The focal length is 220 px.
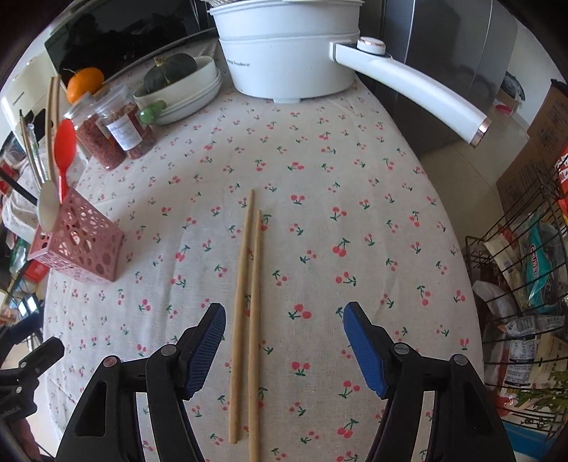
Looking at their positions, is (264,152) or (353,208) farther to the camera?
(264,152)

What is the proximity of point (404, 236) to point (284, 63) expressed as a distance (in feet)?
0.859

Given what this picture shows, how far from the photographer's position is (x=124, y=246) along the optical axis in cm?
21.0

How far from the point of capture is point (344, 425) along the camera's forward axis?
0.125 meters

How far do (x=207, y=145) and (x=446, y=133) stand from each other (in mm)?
799

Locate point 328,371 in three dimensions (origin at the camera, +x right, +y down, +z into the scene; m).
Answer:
(0.033, 0.093, 0.147)

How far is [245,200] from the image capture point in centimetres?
21.8

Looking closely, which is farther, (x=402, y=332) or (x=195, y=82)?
(x=195, y=82)

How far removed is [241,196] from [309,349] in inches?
6.29

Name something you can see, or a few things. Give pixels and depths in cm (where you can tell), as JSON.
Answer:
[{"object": "glossy white pot", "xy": [284, 67], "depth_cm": 21.9}, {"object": "dark green ribbed squash", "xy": [170, 71]}, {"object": "red spoon", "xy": [64, 149]}]

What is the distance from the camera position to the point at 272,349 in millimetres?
158

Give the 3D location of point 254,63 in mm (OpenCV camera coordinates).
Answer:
(-43, -254, 216)

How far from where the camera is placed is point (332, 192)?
212mm

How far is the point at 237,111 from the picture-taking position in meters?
0.286

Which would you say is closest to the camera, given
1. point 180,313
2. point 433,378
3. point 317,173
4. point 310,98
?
point 433,378

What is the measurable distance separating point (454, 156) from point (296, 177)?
0.830 meters

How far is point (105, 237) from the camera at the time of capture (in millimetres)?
185

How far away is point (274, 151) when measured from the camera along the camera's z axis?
0.242 meters
